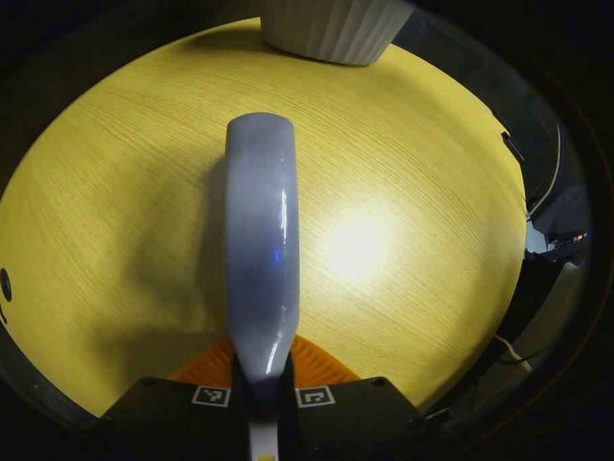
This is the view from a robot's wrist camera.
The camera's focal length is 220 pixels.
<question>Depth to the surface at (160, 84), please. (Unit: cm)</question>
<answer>Looks like 11.5 cm.</answer>
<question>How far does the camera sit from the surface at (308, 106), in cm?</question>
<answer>I'd estimate 14.2 cm.</answer>
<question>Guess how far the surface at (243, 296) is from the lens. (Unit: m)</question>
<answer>Close to 0.084 m.</answer>
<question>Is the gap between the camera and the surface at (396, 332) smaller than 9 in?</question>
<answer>Yes.</answer>
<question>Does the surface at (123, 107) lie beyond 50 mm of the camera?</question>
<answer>Yes.</answer>
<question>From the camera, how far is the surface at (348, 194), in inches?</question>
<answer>Looks like 5.4 in.</answer>
